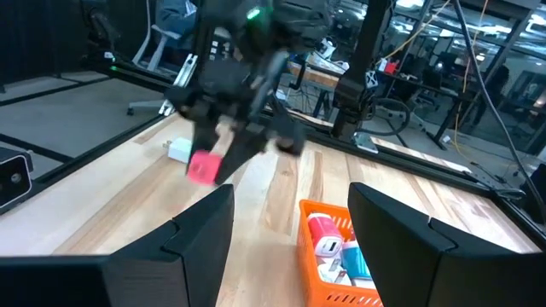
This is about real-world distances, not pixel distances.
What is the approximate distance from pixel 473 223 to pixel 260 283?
0.445m

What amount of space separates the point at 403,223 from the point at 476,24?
484.6cm

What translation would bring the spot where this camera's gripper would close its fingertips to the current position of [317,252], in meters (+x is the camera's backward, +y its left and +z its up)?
(-0.159, -0.034, -0.080)

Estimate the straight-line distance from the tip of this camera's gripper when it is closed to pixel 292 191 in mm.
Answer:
329

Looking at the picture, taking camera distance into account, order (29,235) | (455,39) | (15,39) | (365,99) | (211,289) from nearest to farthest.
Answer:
(211,289), (29,235), (365,99), (15,39), (455,39)

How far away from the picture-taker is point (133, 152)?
16.09 inches

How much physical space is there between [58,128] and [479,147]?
4.812 metres

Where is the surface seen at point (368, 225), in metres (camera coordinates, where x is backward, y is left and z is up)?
(-0.089, -0.031, -0.024)

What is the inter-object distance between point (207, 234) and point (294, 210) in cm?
33.1

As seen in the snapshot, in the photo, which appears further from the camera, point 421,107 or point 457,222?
point 421,107

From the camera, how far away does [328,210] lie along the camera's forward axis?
321 millimetres

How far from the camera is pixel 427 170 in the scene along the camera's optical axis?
645 mm

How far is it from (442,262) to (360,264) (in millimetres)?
238

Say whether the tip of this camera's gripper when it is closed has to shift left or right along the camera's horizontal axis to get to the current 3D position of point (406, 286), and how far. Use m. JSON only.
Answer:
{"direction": "right", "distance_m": 0.024}

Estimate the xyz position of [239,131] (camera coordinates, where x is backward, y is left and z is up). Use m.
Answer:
(-0.330, 0.038, 0.022)

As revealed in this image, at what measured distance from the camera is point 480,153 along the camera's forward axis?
12.413 ft

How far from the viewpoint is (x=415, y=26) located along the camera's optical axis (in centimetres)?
356.3

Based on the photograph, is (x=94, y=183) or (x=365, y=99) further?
(x=365, y=99)

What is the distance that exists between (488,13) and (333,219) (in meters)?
4.704

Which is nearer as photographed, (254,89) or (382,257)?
(382,257)

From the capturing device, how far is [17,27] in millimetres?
2104

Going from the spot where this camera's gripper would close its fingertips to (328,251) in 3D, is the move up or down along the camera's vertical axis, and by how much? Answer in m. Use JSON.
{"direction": "down", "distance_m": 0.080}

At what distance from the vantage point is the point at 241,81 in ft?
0.977

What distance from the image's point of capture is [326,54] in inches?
74.14

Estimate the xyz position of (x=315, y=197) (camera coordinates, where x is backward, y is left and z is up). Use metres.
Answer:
(-0.438, -0.069, -0.073)

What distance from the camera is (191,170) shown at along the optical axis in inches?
13.46

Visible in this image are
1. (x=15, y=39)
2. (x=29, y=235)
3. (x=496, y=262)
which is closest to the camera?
(x=496, y=262)
